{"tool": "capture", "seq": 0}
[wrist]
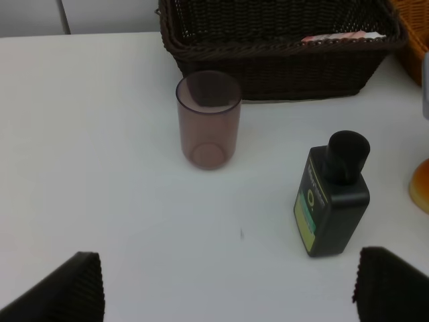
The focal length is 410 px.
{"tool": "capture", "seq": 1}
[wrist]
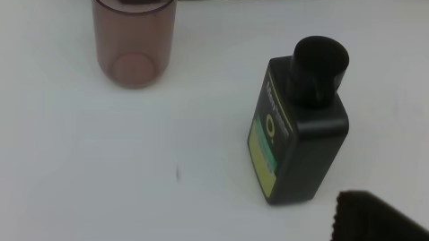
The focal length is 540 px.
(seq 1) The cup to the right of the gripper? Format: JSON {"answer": false}
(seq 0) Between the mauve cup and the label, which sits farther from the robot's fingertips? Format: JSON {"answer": "mauve cup"}
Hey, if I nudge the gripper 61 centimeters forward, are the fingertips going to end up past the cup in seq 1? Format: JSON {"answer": true}
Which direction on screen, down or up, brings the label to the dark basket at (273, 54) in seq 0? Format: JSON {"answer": "up"}
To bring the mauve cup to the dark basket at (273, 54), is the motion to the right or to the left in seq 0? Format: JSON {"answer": "right"}
